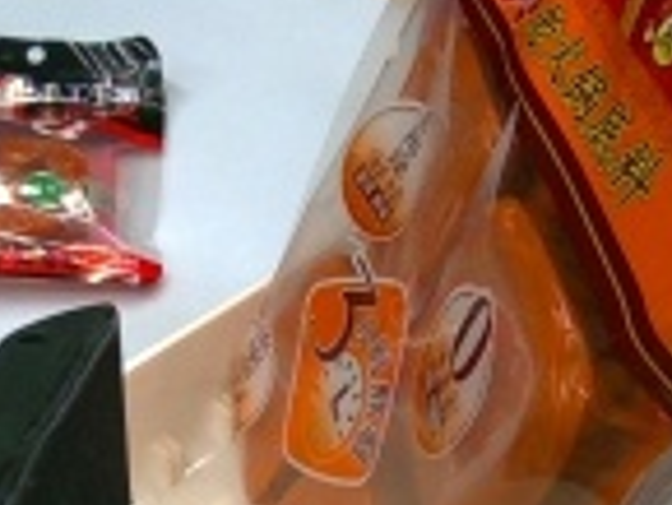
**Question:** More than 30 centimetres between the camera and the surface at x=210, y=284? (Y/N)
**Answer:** Y

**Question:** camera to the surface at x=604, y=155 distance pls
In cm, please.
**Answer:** 17.7

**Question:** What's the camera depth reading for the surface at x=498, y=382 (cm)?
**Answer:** 17.8

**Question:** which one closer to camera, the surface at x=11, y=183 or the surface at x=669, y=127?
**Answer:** surface at x=669, y=127

